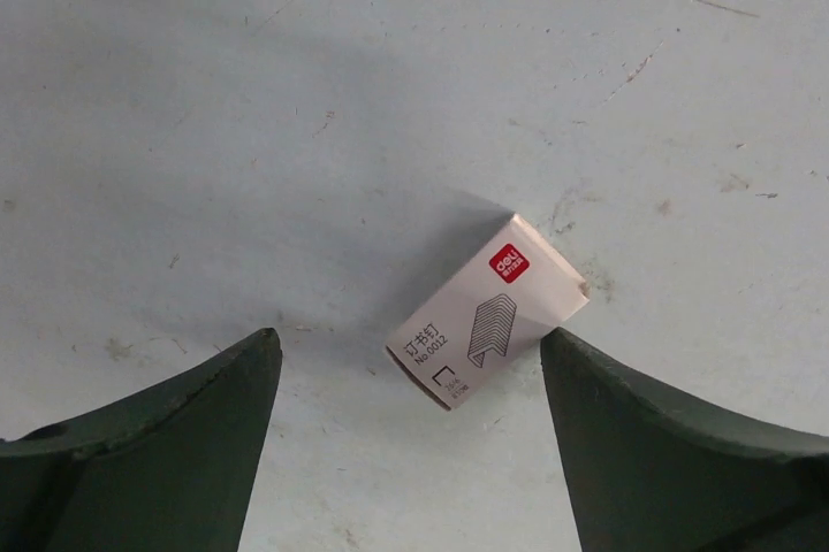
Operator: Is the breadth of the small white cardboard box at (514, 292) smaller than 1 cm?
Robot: No.
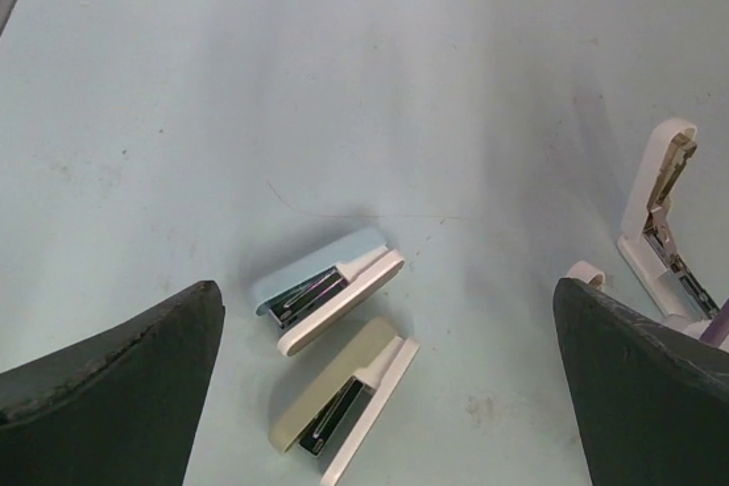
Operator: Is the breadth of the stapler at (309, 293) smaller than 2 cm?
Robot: No.
